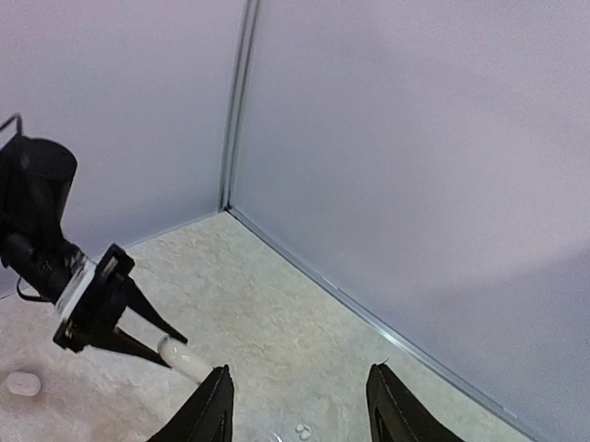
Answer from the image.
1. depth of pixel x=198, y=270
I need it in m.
0.662 m
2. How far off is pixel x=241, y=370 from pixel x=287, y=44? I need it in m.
0.647 m
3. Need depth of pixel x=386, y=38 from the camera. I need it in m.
0.462 m
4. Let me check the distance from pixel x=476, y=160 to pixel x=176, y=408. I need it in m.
0.606 m
